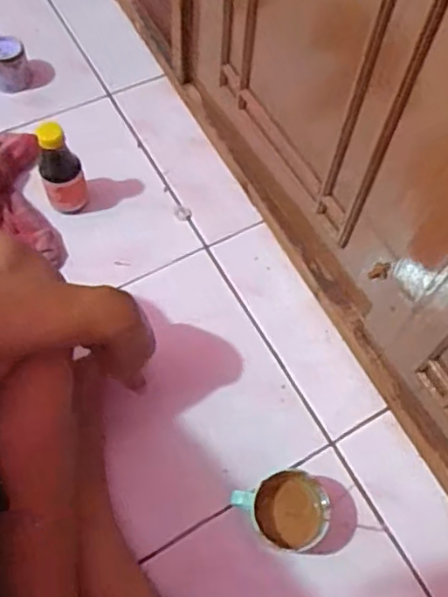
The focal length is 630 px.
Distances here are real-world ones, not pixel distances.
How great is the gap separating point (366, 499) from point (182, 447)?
0.218 m

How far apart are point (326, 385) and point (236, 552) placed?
0.220 metres

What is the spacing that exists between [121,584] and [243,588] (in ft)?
0.520

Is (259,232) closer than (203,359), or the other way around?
(203,359)

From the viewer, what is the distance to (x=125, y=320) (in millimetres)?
578

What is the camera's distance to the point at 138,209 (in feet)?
2.922

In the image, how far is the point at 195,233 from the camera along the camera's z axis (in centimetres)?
86.4

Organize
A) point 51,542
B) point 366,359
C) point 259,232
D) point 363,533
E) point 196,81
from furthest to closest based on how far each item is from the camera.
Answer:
1. point 196,81
2. point 259,232
3. point 366,359
4. point 363,533
5. point 51,542

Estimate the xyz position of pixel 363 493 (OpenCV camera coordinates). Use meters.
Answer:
(0.159, 0.221, 0.712)

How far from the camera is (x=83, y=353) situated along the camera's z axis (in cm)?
70.7

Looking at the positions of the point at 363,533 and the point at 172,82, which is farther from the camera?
the point at 172,82

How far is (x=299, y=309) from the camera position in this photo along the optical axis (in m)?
0.821

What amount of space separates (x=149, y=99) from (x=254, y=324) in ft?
1.365

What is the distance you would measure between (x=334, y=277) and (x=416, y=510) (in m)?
0.286

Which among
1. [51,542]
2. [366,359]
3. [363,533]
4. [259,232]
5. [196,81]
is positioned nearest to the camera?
[51,542]

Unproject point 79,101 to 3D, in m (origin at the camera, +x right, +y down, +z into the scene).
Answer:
(-0.228, -0.313, 0.994)

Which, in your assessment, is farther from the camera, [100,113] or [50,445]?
[100,113]

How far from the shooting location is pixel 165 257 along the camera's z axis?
84.9 cm

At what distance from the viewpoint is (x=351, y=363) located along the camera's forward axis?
0.784 meters

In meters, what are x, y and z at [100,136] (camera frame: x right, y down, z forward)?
(-0.188, -0.250, 0.965)

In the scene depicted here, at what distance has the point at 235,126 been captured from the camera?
86.0 centimetres

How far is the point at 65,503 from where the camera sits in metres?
0.579

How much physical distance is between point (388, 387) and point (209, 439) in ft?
0.727
